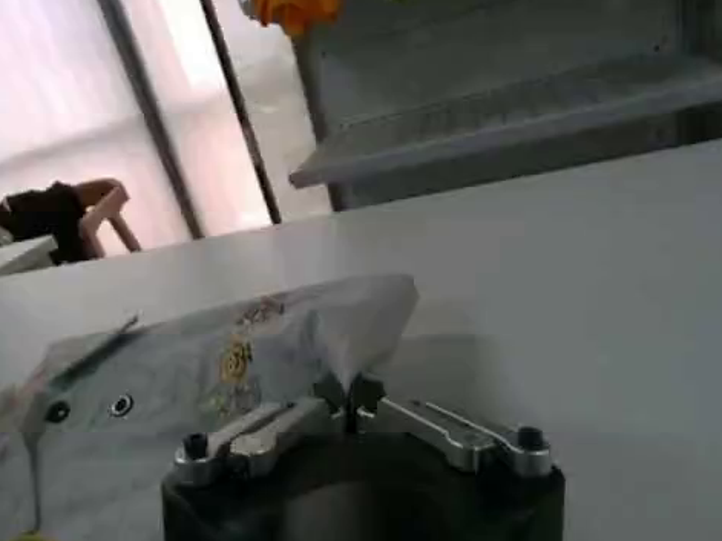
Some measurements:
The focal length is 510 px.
distance from camera to pixel (334, 48):
137.4 cm.
deeper of pixel (17, 386) and pixel (414, 117):
Pixel (414, 117).
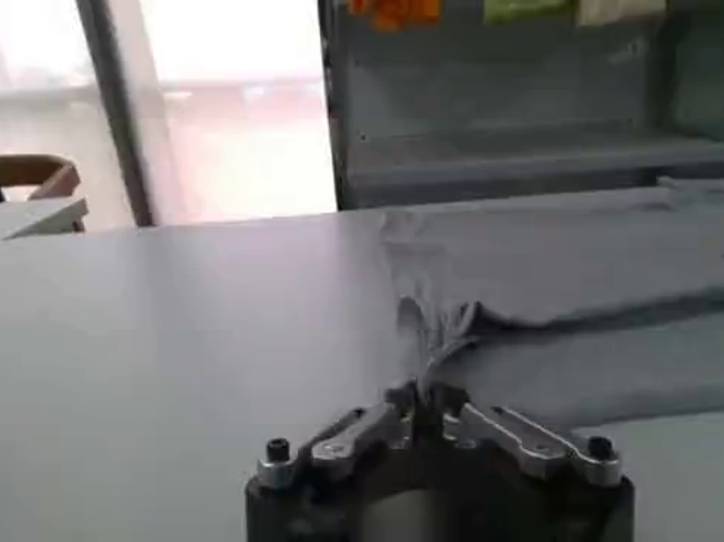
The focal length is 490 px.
distance from camera to pixel (158, 52):
152.8 cm.
deeper of pixel (477, 127) and pixel (443, 280):
Pixel (477, 127).
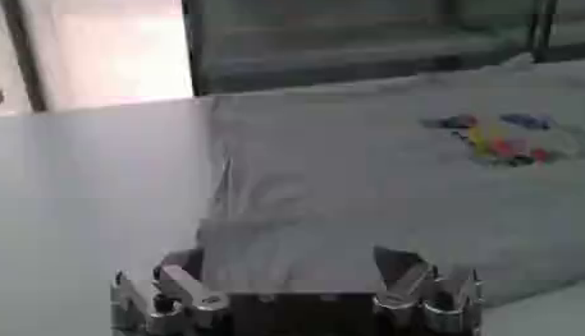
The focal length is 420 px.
distance from camera to pixel (214, 10):
144.6 cm.
deeper of pixel (543, 44) and pixel (210, 257):
Pixel (543, 44).
